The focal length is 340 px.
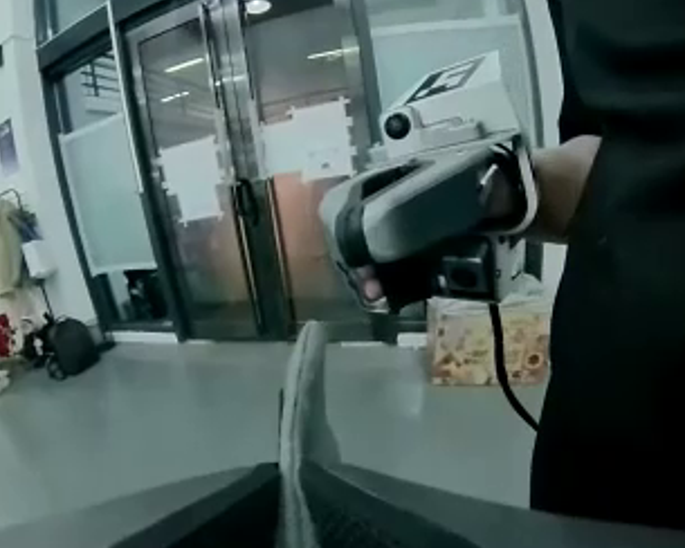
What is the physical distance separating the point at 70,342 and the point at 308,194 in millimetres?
2121

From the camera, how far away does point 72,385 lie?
1.906 m

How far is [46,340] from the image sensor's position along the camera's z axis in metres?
2.105

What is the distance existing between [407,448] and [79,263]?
9.614ft

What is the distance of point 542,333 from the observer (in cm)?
161.8

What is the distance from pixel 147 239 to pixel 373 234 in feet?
8.867

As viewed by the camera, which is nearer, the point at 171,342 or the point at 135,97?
the point at 135,97

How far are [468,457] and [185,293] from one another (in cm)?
219.7

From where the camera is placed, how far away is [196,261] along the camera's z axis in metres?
2.340

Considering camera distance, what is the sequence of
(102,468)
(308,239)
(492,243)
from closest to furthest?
(492,243), (102,468), (308,239)

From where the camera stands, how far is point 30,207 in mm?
2071

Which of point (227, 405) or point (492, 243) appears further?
point (227, 405)

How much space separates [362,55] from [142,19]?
1585 millimetres

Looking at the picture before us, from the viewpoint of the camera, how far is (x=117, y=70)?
1894 mm

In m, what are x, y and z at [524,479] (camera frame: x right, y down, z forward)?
(0.731, 0.773, 1.132)

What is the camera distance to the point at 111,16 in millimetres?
1779

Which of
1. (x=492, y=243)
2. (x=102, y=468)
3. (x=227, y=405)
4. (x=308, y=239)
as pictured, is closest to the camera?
(x=492, y=243)

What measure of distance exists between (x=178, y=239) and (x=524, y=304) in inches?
88.44

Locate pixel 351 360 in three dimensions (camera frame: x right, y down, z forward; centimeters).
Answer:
(6.4, 54.6, 210.8)

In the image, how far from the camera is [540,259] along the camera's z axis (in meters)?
1.934

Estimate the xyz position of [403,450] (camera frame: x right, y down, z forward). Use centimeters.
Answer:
(27.6, 74.6, 134.5)

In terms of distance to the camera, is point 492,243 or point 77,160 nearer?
point 492,243

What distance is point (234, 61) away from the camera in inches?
74.34
